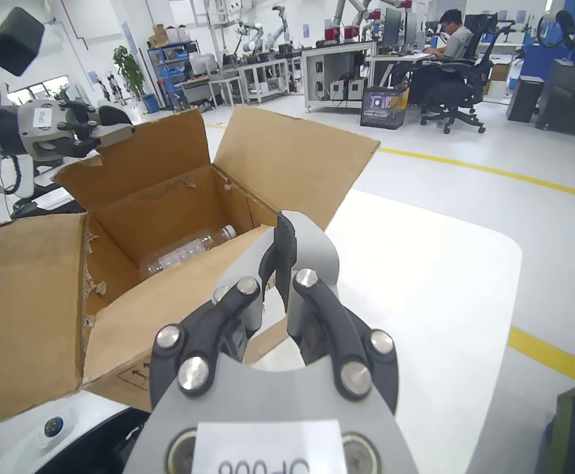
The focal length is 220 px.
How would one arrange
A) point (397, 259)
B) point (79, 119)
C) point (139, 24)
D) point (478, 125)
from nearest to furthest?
point (79, 119) < point (397, 259) < point (478, 125) < point (139, 24)

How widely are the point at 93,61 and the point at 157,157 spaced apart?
7801 millimetres

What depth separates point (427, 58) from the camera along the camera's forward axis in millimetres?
2357

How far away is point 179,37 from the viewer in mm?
4920

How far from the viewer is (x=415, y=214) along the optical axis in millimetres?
469

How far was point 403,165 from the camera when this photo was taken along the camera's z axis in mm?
1826

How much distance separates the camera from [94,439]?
47.1 centimetres

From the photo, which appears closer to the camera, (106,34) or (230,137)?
(230,137)

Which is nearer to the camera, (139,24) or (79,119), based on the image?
(79,119)

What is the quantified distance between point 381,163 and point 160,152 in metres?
1.978

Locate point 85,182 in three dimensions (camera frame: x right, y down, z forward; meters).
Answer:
(-0.309, -0.081, 0.338)

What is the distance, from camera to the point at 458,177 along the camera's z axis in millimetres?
1582

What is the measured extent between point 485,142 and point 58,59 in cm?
864.3

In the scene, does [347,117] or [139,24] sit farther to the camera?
[139,24]

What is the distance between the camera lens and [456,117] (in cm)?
225.1

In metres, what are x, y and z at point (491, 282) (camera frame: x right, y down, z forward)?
(0.348, 0.081, 0.323)

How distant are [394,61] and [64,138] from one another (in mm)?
3362

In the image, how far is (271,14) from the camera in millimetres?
4760

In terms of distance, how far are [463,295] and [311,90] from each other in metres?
3.865

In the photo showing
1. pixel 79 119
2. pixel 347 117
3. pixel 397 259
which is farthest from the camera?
pixel 347 117

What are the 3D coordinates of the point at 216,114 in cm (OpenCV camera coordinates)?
(-132.4, -253.2, 459.9)

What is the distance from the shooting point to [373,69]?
2.613 meters

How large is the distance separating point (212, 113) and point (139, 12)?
289.8cm
